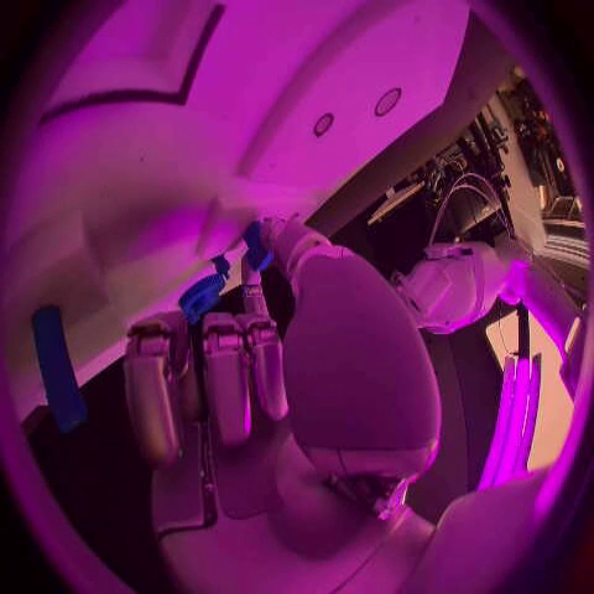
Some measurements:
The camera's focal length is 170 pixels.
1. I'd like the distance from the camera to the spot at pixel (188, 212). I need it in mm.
~76 mm
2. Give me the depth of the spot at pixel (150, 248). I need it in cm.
~7.3 cm
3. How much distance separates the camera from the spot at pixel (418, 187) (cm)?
~99.4 cm
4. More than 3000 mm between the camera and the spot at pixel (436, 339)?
no
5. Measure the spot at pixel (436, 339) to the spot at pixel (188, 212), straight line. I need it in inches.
~116.1 in
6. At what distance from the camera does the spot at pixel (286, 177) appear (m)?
~0.100 m
